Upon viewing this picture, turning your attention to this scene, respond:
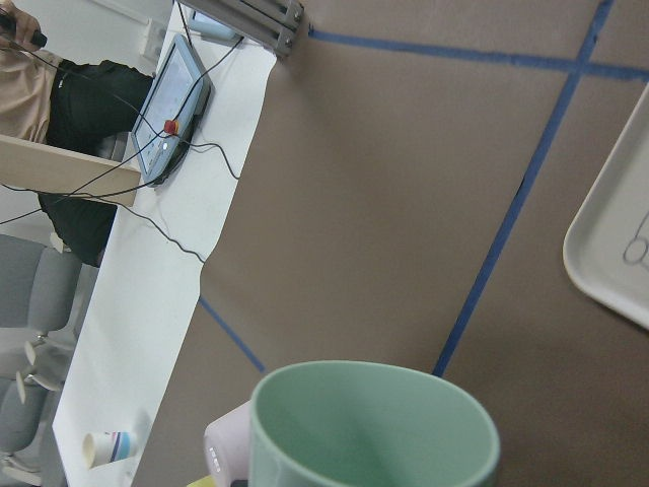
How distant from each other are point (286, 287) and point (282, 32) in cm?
33.5

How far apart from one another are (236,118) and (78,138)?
0.819 m

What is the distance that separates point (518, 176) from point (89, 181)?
1.058 metres

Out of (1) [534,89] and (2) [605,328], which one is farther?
(1) [534,89]

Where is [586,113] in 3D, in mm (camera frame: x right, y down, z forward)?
(197, -100, 354)

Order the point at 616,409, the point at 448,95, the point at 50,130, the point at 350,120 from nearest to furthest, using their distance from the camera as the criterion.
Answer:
1. the point at 616,409
2. the point at 448,95
3. the point at 350,120
4. the point at 50,130

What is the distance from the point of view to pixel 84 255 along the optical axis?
1.386m

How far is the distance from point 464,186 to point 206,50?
2.585 feet

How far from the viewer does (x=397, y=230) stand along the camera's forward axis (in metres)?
0.465

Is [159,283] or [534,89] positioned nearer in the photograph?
[534,89]

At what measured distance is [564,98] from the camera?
36.7 cm

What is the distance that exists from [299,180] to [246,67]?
16.10 inches

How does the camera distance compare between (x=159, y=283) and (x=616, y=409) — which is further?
(x=159, y=283)

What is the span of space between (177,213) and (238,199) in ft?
1.311

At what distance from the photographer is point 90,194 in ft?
3.768

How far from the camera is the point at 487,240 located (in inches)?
15.55

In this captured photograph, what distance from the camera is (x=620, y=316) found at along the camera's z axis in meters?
0.317

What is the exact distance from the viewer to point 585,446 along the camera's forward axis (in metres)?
0.319

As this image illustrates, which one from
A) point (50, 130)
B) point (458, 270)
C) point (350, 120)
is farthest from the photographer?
point (50, 130)

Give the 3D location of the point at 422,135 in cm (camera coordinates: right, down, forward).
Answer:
(9.5, -10.8, 46.1)

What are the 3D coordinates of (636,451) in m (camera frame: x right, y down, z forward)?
(0.198, 0.131, 0.298)

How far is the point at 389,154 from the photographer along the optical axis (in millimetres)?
486

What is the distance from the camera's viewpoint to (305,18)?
2.050ft
